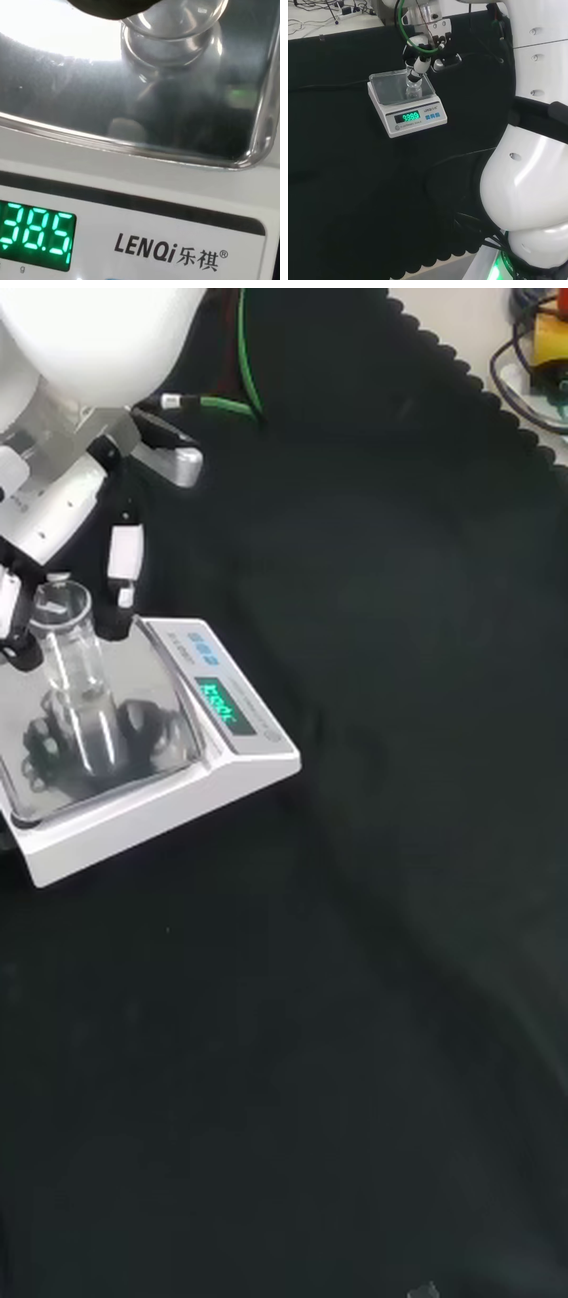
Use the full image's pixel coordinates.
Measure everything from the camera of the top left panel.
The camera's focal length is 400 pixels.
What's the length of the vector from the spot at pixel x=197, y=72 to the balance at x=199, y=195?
Measured in 3D, the distance from the spot at pixel x=197, y=72 to the balance at x=199, y=195 is 2.0in.
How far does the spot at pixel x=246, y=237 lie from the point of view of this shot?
The spot at pixel x=246, y=237 lies at roughly 6.2in from the camera.
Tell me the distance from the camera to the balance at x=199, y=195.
In camera coordinates, the balance at x=199, y=195 has a depth of 6.3in.
